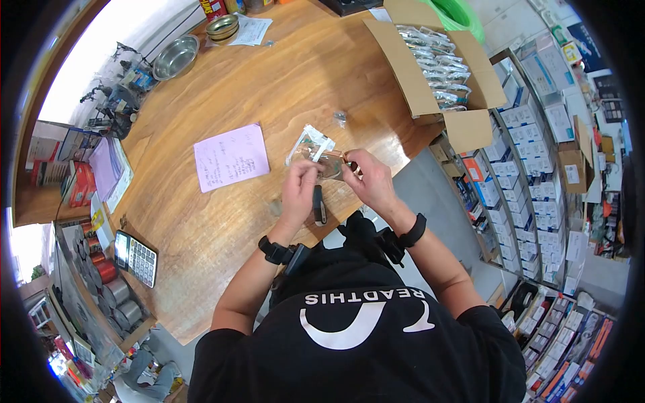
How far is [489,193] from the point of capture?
3.266ft

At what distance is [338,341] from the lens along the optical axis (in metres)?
0.179

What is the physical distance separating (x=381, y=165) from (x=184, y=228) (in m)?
0.502

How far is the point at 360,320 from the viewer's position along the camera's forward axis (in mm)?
199

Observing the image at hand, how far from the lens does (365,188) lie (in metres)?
0.320

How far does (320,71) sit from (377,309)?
0.558 m

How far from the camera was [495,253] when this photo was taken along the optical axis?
4.485ft

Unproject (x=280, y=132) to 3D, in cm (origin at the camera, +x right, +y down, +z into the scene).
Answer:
(-11.1, -17.5, 48.0)

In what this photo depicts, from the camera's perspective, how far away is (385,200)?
31.9cm

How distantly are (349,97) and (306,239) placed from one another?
383 millimetres

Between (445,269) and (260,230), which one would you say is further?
(260,230)

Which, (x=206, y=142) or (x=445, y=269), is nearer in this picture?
(x=445, y=269)

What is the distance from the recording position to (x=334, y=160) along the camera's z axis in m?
0.346

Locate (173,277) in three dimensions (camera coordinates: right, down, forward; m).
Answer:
(-0.450, 0.220, 0.459)

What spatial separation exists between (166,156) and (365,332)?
23.51 inches

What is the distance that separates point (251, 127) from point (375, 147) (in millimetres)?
315

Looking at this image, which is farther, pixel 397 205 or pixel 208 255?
pixel 208 255

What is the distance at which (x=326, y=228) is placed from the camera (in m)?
0.502

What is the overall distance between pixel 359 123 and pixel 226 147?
34.1 centimetres

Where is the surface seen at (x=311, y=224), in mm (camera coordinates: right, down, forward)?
(-33, 50, 493)

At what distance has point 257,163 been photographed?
472 millimetres
